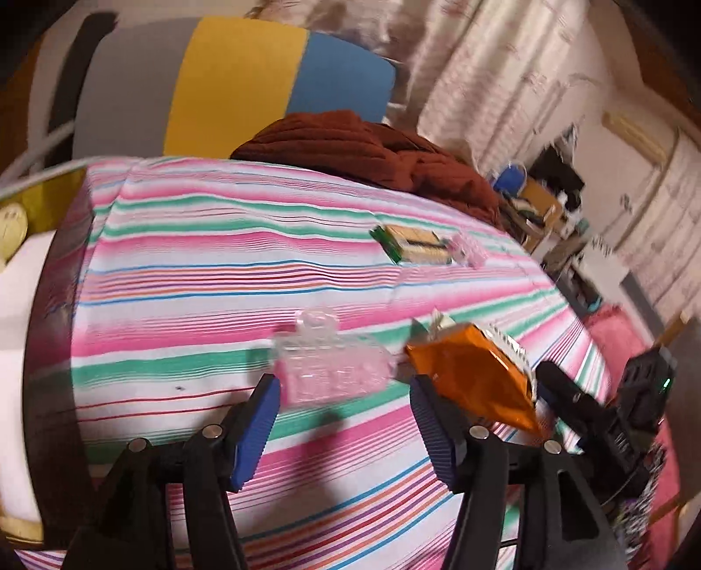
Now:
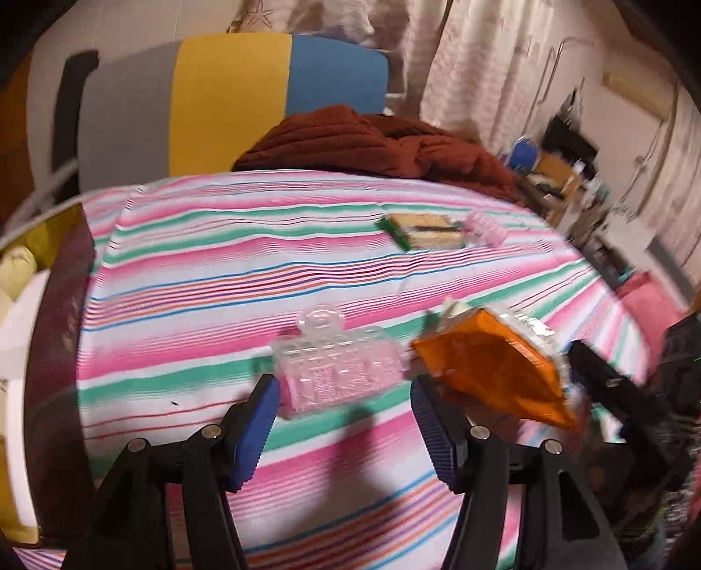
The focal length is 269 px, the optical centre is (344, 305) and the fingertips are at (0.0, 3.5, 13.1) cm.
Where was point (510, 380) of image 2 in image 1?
[489, 388]
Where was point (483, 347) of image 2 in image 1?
[469, 358]
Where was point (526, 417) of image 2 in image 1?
[502, 422]
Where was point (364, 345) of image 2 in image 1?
[357, 348]
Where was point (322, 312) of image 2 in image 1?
[319, 314]
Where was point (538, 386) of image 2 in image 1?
[515, 396]
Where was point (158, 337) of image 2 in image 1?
[160, 319]
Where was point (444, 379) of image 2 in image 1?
[433, 383]
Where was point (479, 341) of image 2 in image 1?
[466, 352]
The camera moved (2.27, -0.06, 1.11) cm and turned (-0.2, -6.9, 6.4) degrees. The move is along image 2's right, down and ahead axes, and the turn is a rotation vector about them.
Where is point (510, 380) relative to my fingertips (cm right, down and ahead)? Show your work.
Same point in image 1: (489, 388)
Lens distortion: large, but it mostly cancels out here
Corrected for the turn = (489, 388) rotated by (0.2, 6.9, -6.4) degrees = (543, 374)
Parallax in x = 543 - 510 = 33 px
Pixels from centre = 543 - 344 = 199 px
Depth = (focal length · move right - pixels from centre · move ahead) / parallax = (269 · 2.27 - 199 · 1.11) / 33 = (610.63 - 220.89) / 33 = 389.74 / 33 = 11.8 cm
Right of the camera ≈ 8.7 cm
Down from the camera ≈ 3.9 cm
From the fingertips = (right, down, depth) - fingertips = (8.7, 3.9, 11.8) - (0.0, 3.5, 13.1) = (8.7, 0.4, -1.3) cm
Between the fingers? no
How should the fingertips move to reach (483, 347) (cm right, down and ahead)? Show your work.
Same point in image 1: (469, 358)
Lens distortion: large, but it mostly cancels out here
Corrected for the turn = (469, 358) rotated by (0.2, 6.9, -6.4) degrees = (516, 344)
Parallax in x = 516 - 483 = 33 px
Pixels from centre = 516 - 344 = 172 px
Depth = (focal length · move right - pixels from centre · move ahead) / parallax = (269 · 2.27 - 172 · 1.11) / 33 = (610.63 - 190.92) / 33 = 419.71 / 33 = 12.7 cm
Right of the camera ≈ 7.3 cm
Down from the camera ≈ 2.2 cm
From the fingertips = (right, down, depth) - fingertips = (7.3, 2.2, 12.7) - (0.0, 3.5, 13.1) = (7.3, -1.3, -0.4) cm
Between the fingers? no
